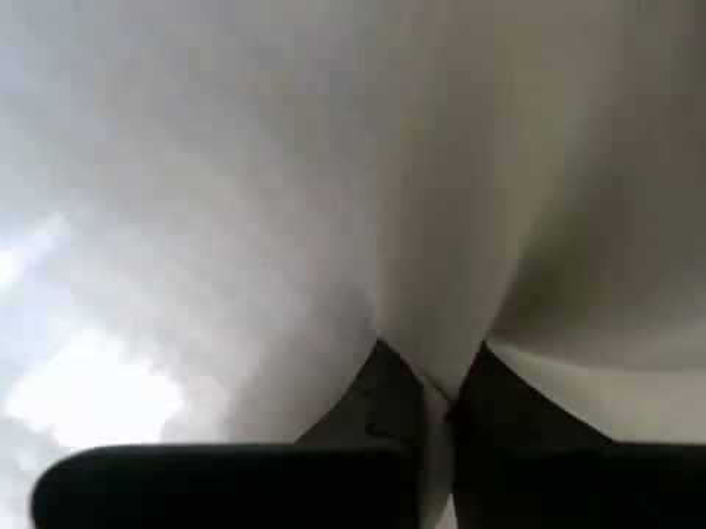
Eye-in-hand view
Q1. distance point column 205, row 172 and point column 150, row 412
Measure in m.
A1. approximately 0.066 m

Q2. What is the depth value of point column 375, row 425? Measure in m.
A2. approximately 0.062 m

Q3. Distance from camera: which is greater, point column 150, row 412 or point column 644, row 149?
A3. point column 150, row 412

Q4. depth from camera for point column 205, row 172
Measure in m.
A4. approximately 0.081 m

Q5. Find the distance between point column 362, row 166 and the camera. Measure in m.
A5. approximately 0.085 m

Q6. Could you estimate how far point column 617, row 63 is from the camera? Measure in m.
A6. approximately 0.080 m

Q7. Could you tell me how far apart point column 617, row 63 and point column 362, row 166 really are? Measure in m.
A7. approximately 0.048 m

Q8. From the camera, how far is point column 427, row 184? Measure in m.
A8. approximately 0.090 m

